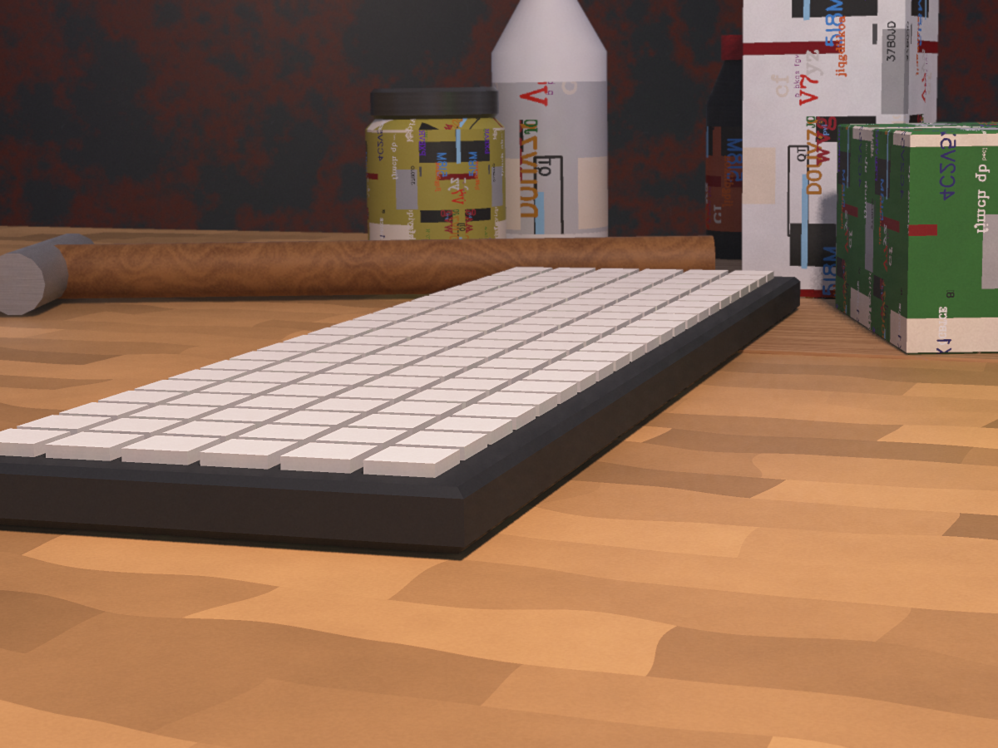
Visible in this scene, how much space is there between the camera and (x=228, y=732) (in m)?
0.29

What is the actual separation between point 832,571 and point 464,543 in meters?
0.07

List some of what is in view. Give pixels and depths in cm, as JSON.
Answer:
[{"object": "box", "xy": [920, 233], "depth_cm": 65.5}, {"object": "hammer", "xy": [312, 265], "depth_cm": 85.7}]

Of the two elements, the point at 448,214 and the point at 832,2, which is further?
the point at 448,214

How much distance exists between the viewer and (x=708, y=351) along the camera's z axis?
61.8 cm

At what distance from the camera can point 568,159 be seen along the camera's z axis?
1016 mm

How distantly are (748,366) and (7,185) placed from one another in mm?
2767

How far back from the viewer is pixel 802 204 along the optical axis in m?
0.83

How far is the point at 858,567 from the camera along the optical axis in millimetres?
380

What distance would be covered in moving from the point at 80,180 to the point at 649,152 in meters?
0.98

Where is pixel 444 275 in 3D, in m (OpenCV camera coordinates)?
(-0.024, -0.044, 0.857)

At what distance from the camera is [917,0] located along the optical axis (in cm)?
82.3

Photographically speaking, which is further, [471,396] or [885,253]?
[885,253]

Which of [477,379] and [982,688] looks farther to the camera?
[477,379]

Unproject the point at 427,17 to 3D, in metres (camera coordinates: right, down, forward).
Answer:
(-0.122, -0.611, 3.273)

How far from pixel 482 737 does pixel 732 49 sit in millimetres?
776

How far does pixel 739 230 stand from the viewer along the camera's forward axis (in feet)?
3.34

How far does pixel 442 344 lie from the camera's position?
579 millimetres
